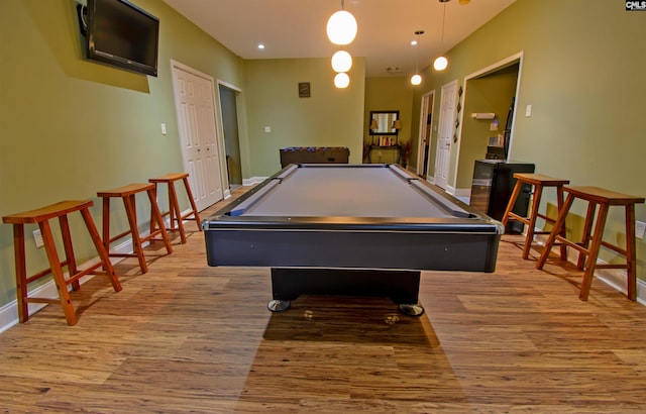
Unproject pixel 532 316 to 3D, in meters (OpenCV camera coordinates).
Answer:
(1.35, 0.71, 1.89)

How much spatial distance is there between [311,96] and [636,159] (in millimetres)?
5035

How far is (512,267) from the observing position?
2582mm

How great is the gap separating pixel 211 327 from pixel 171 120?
281 cm

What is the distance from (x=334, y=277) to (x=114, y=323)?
1417 millimetres

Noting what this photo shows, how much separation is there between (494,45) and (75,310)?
5216 mm

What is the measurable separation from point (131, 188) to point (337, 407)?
92.0 inches

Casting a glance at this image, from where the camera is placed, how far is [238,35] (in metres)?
4.50

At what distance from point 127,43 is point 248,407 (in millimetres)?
3045

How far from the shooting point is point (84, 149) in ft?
7.72

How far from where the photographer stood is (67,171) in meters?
2.20

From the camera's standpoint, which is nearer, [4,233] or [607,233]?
[4,233]

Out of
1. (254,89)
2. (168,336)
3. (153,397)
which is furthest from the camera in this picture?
(254,89)

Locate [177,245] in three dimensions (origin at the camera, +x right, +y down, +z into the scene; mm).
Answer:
(-1550, 413, 3109)

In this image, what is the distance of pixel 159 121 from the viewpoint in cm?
338

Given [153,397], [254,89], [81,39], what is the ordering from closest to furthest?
[153,397] → [81,39] → [254,89]

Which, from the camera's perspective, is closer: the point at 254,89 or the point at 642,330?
the point at 642,330

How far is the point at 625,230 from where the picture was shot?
84.3 inches

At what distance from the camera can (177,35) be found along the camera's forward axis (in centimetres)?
364

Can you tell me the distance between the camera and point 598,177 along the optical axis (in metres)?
2.37

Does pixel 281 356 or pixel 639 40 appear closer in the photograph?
pixel 281 356

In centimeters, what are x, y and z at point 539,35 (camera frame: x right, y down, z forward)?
(224, -177, 303)

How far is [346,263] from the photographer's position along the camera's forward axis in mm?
1205
